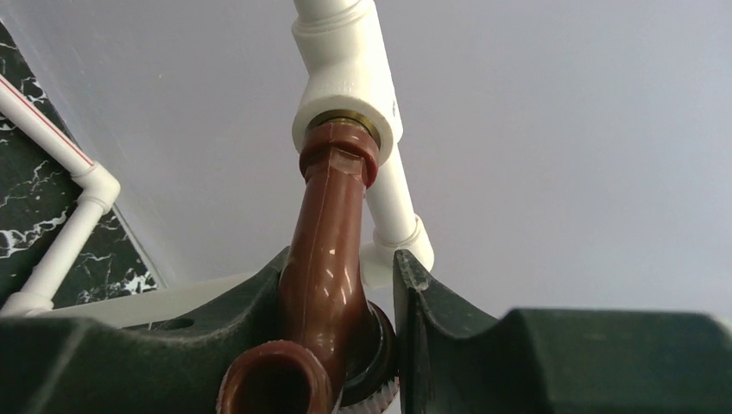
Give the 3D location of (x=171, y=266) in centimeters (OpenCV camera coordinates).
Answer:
(-29.3, 8.3, 55.7)

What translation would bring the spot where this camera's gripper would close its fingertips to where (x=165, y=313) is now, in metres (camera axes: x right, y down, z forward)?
(-0.147, 0.062, 0.137)

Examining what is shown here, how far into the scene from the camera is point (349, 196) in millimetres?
109

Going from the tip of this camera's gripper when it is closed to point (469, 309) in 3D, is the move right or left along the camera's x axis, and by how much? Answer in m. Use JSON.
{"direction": "right", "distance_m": 0.031}

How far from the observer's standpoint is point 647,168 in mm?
478

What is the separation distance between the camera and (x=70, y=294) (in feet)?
1.336

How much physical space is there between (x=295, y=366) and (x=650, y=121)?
0.543 meters

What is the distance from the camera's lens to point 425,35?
422 millimetres

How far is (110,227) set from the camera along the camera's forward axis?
47.9cm

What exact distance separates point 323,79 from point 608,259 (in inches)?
22.16

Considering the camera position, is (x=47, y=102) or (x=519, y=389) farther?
(x=47, y=102)

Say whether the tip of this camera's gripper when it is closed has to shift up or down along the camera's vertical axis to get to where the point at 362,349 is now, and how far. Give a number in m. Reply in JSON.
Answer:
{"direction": "down", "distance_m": 0.018}

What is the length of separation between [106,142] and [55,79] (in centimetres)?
8.4

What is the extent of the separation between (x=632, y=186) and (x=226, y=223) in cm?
55.4

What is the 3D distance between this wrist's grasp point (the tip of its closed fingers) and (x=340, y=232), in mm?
52

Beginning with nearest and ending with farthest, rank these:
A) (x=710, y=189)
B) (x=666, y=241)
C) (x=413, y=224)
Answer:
(x=413, y=224), (x=710, y=189), (x=666, y=241)

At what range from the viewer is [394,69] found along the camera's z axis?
0.440m

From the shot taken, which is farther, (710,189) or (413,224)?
(710,189)

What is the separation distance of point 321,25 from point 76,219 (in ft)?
1.379

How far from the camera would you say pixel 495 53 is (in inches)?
16.84

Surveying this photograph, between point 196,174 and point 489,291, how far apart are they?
1.496ft

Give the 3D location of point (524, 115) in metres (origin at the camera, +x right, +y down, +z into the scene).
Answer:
(0.193, -0.117, 0.457)

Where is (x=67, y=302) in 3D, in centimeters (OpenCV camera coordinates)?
(-32.5, 10.0, 40.3)

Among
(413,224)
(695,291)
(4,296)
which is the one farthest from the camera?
(695,291)

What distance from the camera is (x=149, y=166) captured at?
0.489 m

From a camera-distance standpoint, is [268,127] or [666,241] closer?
[268,127]

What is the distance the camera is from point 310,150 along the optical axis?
0.119m
